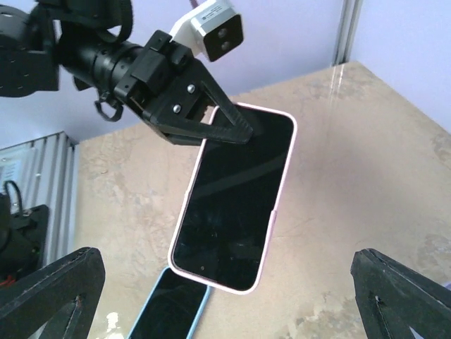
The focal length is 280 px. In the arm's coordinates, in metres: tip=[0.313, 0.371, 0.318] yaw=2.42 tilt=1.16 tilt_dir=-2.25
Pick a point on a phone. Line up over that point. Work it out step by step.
Phone: at (218, 247)
Where the gripper would land: below the image
Gap right in the image: about -0.018 m
Gap up in the image: about 0.055 m
Image right, in the arm's axes = (cos(yaw), sin(yaw)) = (cos(2.42), sin(2.42)) = (-0.751, 0.661)
Image up, in the arm's axes = (-sin(yaw), cos(yaw)) = (-0.661, -0.751)
Move = gap right * image right + gap up * image up = -0.018 * (-0.751, 0.661) + 0.055 * (-0.661, -0.751) = (-0.023, -0.053) m
Target = tip + move = (0.313, 0.371) + (-0.023, -0.053) = (0.290, 0.318) m
Length of the move = sqrt((-0.023)^2 + (-0.053)^2) = 0.058 m
Lined up before moving (within 0.02 m)? 0.058 >= 0.02, so no
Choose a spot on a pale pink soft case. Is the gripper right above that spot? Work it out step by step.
Pale pink soft case: at (179, 271)
Where the gripper would land: below the image
Gap right in the image: about -0.049 m
Gap up in the image: about 0.041 m
Image right, in the arm's axes = (cos(yaw), sin(yaw)) = (cos(2.42), sin(2.42)) = (-0.751, 0.661)
Image up, in the arm's axes = (-sin(yaw), cos(yaw)) = (-0.661, -0.751)
Move = gap right * image right + gap up * image up = -0.049 * (-0.751, 0.661) + 0.041 * (-0.661, -0.751) = (0.010, -0.063) m
Target = tip + move = (0.313, 0.371) + (0.010, -0.063) = (0.323, 0.308) m
Length of the move = sqrt(0.010^2 + (-0.063)^2) = 0.064 m
Lined up (within 0.02 m)? 0.064 >= 0.02, so no
